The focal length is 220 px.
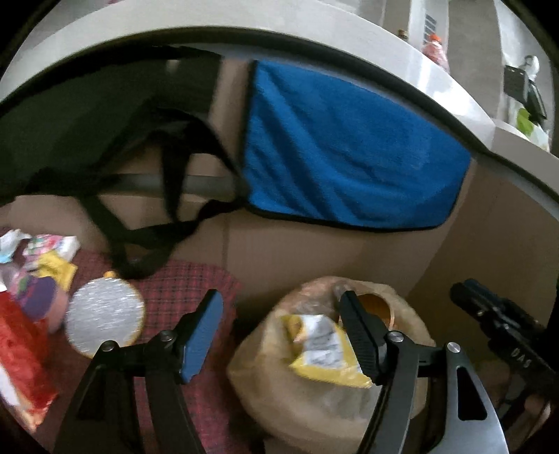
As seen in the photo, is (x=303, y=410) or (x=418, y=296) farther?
(x=418, y=296)

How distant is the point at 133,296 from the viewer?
193mm

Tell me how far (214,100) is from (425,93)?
233 mm

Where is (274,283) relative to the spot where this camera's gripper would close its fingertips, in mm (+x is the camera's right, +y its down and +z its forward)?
(-9, 37, 192)

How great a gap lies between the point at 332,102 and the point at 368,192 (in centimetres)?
11.6

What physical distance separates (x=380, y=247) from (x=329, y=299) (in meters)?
0.126

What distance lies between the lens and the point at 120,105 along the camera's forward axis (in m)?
0.137

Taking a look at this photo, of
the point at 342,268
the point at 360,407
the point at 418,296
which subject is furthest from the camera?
the point at 418,296

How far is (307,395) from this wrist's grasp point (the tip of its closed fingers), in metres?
0.112

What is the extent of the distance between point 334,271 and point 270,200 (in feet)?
0.554

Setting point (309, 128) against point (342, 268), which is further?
point (342, 268)

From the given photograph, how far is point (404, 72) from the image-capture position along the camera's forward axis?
14.9cm

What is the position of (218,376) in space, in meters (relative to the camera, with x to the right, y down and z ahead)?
(-0.067, 0.153, 0.191)

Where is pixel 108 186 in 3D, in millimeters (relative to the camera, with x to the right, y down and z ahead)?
(-211, -60, 197)

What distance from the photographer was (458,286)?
13.3 centimetres

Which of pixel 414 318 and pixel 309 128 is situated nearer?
pixel 309 128

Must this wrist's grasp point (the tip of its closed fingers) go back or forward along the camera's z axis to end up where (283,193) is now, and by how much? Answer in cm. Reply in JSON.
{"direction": "forward", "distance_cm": 9.9}

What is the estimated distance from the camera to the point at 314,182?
22.3 centimetres

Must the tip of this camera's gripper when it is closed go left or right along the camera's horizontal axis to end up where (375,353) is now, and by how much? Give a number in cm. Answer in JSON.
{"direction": "right", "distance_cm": 3.5}

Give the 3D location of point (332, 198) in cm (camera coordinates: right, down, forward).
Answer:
(6.0, -4.2, 23.8)

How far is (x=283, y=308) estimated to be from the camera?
23.7cm

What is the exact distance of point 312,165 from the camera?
0.212m

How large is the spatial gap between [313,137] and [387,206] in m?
0.139

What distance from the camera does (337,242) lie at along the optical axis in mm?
297

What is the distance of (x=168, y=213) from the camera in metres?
0.209

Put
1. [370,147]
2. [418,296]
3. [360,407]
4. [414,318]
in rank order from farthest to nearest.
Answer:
[418,296], [414,318], [370,147], [360,407]

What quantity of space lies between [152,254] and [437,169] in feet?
1.287
